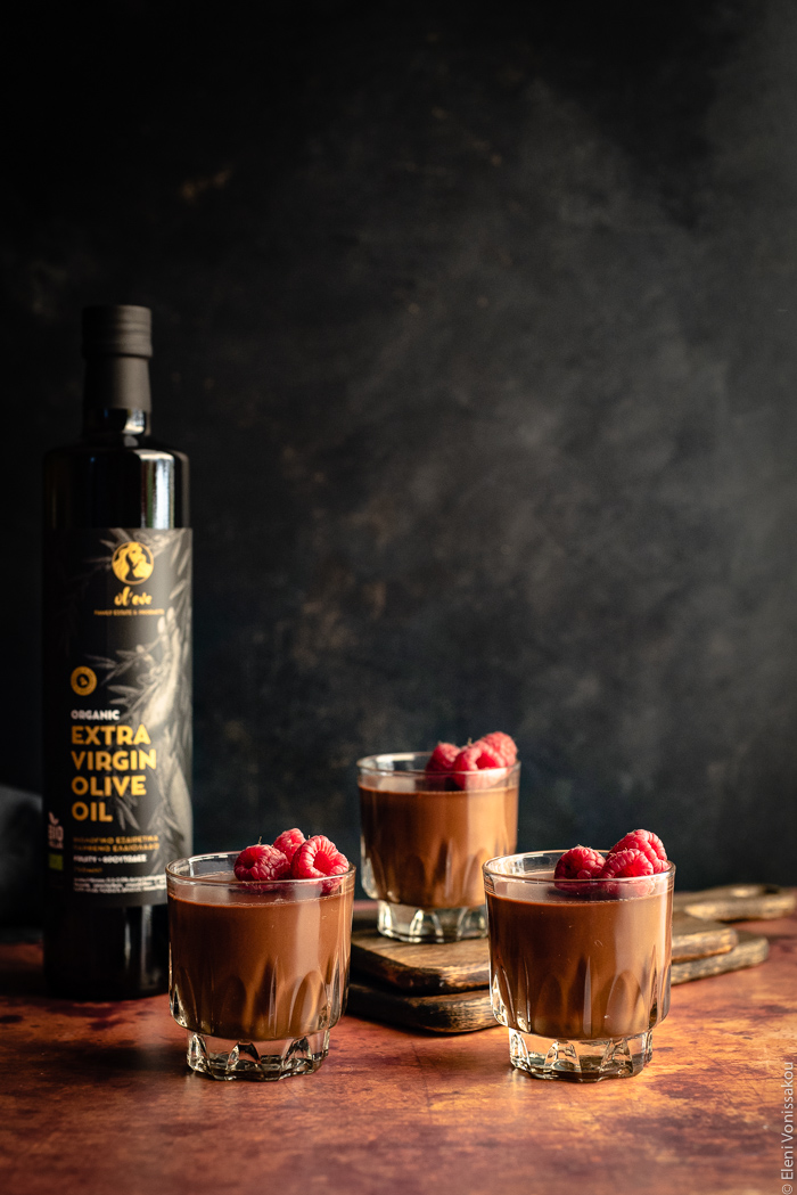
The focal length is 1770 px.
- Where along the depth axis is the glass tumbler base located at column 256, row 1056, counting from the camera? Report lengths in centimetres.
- Approximately 70.1 centimetres
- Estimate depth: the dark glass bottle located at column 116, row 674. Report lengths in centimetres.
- Approximately 81.0 centimetres
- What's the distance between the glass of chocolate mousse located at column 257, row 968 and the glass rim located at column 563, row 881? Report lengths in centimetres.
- Approximately 12.4 centimetres
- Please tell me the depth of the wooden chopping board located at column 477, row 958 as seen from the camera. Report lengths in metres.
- Approximately 0.785 metres
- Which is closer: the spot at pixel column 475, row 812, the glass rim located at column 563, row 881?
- The glass rim located at column 563, row 881
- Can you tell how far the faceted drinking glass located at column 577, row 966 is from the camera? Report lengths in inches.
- Approximately 27.1 inches
